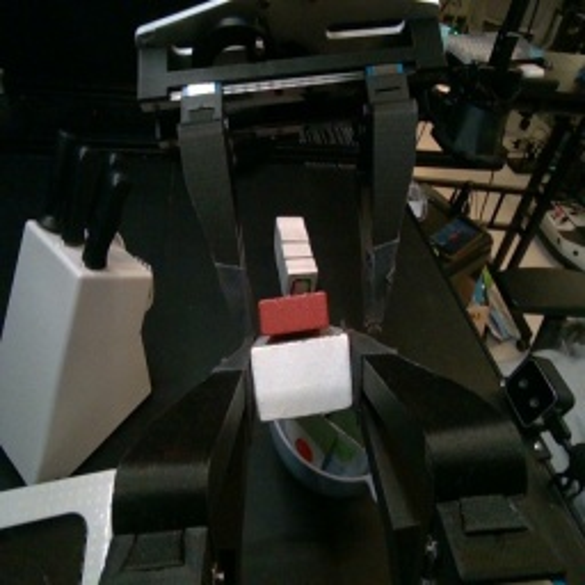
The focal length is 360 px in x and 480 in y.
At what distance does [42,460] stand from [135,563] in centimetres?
26.2

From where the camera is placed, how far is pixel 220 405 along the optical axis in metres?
0.094

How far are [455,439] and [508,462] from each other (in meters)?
0.010

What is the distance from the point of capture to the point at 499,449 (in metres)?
0.072

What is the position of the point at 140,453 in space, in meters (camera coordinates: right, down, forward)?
(-0.031, 0.025, 0.075)

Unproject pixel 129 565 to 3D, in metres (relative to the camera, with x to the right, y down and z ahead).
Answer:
(-0.030, 0.038, 0.066)

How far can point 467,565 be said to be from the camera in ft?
0.208

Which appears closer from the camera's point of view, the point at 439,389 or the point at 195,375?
the point at 439,389

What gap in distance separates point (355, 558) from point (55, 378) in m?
0.254

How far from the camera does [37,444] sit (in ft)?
0.876

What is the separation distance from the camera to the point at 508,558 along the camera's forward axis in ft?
0.209

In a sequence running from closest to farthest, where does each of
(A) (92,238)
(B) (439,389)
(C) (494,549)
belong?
(C) (494,549) < (B) (439,389) < (A) (92,238)

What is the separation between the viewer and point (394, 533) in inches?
3.91

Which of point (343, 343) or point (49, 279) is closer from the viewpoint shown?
point (343, 343)

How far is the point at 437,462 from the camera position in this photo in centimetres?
7.1

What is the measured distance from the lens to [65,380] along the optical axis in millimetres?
253

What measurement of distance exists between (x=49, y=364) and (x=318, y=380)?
0.745 ft

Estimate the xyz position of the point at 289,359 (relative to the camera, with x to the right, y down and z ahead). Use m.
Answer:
(0.001, 0.016, 0.121)

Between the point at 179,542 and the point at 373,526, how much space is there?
0.281m

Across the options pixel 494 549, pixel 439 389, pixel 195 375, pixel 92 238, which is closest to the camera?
pixel 494 549

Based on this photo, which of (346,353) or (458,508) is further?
(346,353)

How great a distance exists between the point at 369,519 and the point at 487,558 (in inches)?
10.73

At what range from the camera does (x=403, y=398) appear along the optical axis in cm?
8.9
